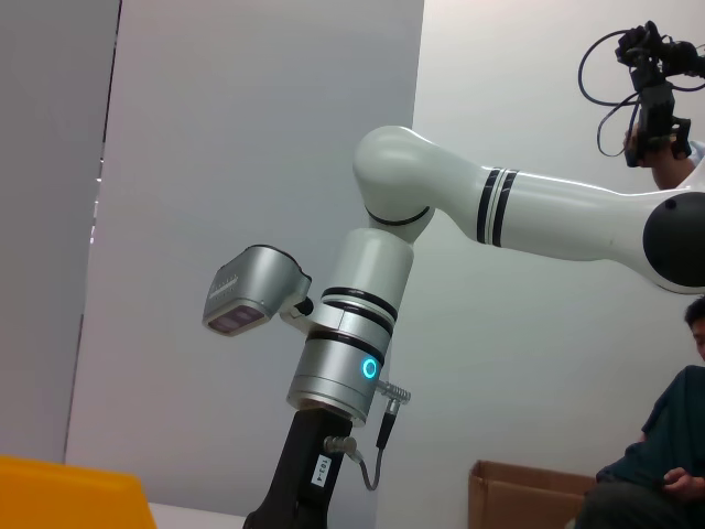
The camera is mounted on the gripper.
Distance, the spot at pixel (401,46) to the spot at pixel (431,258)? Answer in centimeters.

188.2

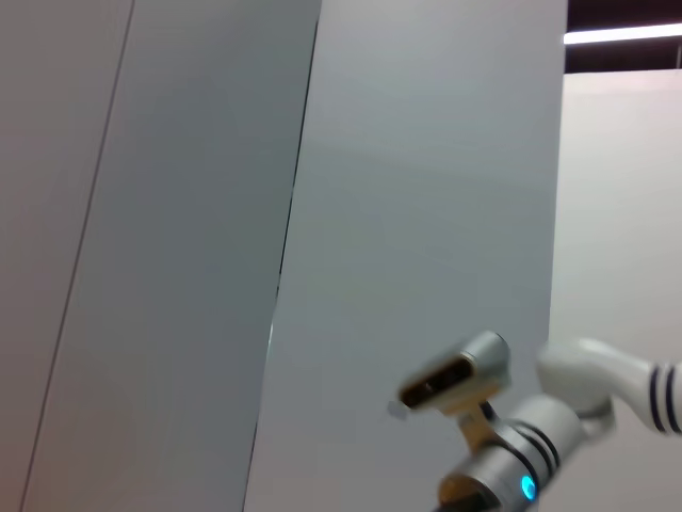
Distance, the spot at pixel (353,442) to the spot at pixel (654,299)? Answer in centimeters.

192.7

